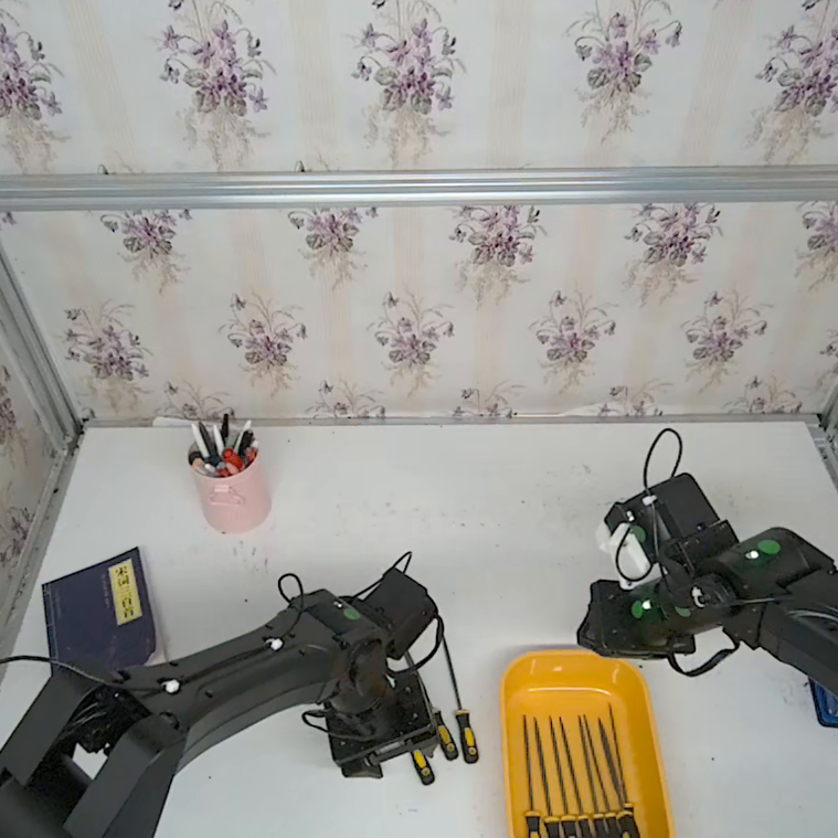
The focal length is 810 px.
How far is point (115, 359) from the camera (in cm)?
118.3
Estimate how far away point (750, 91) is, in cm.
91.5
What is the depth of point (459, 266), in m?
1.079
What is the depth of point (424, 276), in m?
1.081
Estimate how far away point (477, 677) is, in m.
0.959
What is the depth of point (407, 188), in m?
0.971
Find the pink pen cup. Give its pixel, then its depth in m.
(239, 501), 1.038 m
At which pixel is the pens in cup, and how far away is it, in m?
(219, 452), 1.061 m
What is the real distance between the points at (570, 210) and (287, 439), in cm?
51.8
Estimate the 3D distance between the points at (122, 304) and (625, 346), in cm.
71.7
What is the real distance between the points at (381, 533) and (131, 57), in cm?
63.2
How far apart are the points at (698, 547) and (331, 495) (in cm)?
61.5
